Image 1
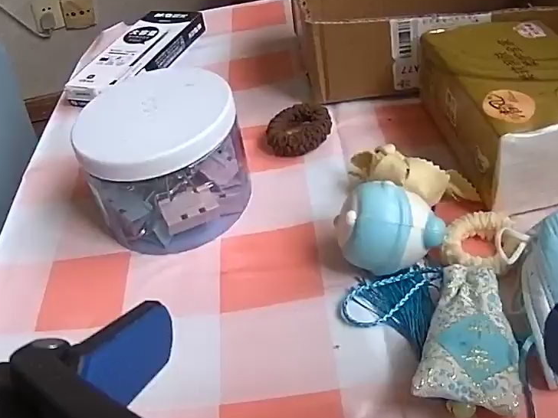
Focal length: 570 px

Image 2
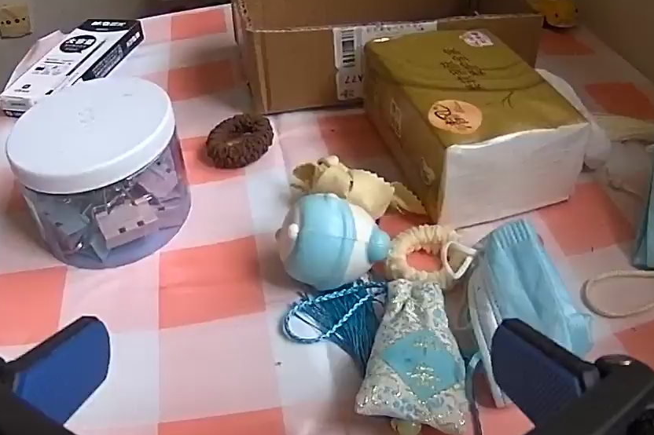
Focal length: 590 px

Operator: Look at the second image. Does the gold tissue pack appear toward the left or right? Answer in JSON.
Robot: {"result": "right"}
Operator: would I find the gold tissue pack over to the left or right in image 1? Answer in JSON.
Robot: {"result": "right"}
